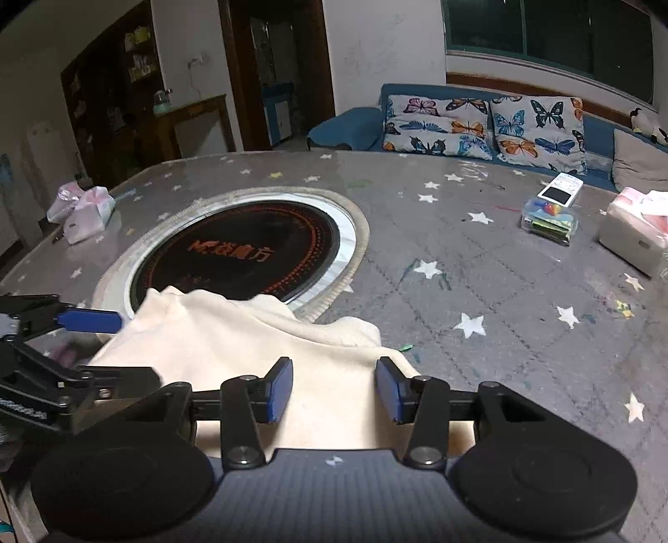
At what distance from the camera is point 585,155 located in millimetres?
1253

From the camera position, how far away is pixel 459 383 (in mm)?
167

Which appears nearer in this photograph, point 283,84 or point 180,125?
point 180,125

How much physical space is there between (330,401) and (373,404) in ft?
0.069

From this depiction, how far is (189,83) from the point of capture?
2091mm

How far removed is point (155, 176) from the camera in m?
0.629

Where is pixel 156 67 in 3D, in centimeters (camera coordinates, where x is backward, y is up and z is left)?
(-209.4, 218.8, 176.9)

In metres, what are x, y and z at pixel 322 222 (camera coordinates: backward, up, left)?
(-0.339, 0.073, 0.014)

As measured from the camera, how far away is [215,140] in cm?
239.3

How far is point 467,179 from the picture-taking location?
39.8cm

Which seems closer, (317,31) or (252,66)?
(317,31)

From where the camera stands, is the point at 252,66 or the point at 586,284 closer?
the point at 586,284

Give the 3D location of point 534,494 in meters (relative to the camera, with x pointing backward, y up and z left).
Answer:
(-0.036, -0.036, -0.035)

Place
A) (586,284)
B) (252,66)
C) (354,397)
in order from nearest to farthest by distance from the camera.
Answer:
(354,397) → (586,284) → (252,66)

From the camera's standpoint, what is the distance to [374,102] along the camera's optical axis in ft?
5.997

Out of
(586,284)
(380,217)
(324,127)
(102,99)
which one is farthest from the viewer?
(102,99)

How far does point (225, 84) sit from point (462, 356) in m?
2.735

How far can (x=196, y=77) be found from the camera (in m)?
2.042

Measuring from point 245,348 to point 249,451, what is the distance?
0.130 meters

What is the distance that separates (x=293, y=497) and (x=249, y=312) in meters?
0.167

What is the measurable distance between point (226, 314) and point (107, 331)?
0.384 feet

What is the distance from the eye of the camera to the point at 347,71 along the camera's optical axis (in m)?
1.738

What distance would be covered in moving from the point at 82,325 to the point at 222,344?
13.1cm
